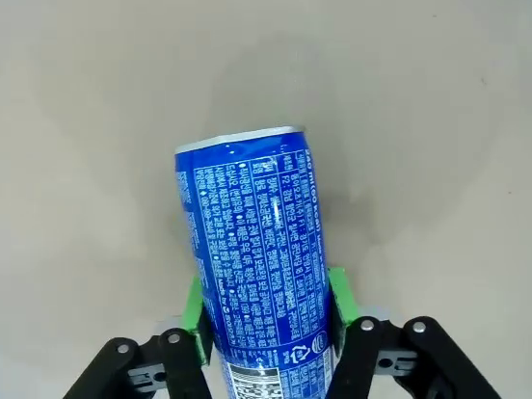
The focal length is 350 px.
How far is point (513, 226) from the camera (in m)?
0.119
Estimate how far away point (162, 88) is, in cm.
14.7
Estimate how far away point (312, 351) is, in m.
0.107
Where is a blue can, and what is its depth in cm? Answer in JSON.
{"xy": [247, 184], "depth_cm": 10.0}
